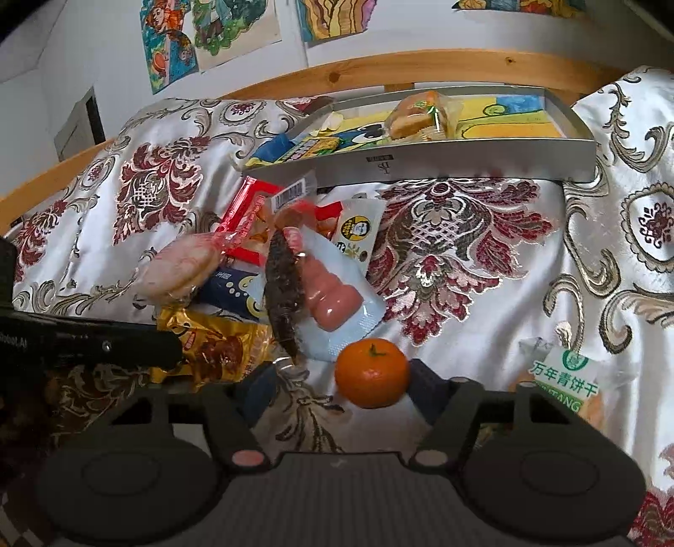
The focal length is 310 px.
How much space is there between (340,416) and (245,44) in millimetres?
737

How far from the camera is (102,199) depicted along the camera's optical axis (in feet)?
1.071

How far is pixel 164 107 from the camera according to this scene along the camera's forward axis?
0.406 meters

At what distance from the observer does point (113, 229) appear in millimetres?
315

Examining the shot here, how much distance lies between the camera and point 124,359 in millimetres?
114

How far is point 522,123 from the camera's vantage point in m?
0.284

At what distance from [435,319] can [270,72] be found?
24.95 inches

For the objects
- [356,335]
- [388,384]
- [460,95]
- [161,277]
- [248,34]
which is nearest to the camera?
[388,384]

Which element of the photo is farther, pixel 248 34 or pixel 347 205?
pixel 248 34

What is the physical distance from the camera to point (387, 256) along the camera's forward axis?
0.686 feet

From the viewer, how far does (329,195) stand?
0.283 m

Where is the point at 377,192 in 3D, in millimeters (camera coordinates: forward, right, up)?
(256, 31, 86)

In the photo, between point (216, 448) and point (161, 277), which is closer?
point (216, 448)

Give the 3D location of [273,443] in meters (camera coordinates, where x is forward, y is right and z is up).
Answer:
(0.135, -0.032, -0.072)

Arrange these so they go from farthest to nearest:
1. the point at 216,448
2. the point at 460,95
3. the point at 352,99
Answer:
the point at 352,99
the point at 460,95
the point at 216,448

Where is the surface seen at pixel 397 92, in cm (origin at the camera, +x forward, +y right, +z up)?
(40.3, 8.8, 30.7)

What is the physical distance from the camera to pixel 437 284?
0.184 m

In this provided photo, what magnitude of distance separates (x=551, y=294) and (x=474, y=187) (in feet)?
0.348

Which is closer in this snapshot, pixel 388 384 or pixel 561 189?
pixel 388 384

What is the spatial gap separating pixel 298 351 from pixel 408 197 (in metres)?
0.142

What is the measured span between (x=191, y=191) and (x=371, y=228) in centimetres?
25.2

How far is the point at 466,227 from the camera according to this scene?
193mm

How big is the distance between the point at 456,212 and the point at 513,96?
0.302m
